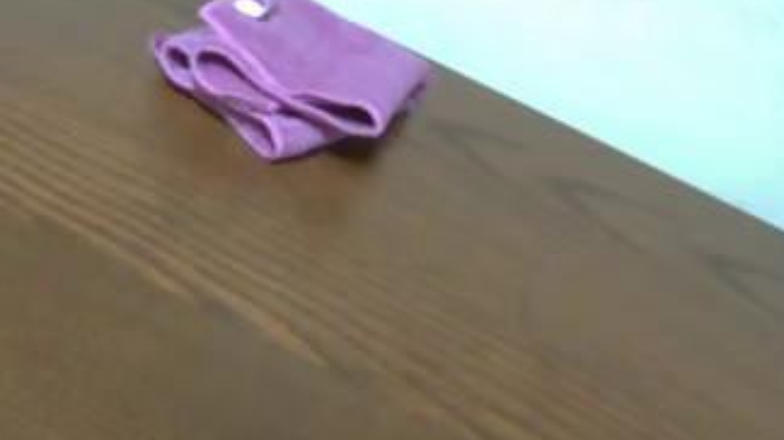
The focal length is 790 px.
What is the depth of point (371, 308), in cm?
36.7
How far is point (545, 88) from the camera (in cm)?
60.4
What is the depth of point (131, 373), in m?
0.294
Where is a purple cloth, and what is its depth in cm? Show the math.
Pixel: (306, 80)
Endpoints: (194, 29), (382, 128)
Apparent size = sqrt((382 - 194)^2 + (128 - 29)^2) = 212 px
Real size: about 11.7 cm
Distance = focal length * real size / apparent size = 790 * 11.7 / 212 = 43.6 cm
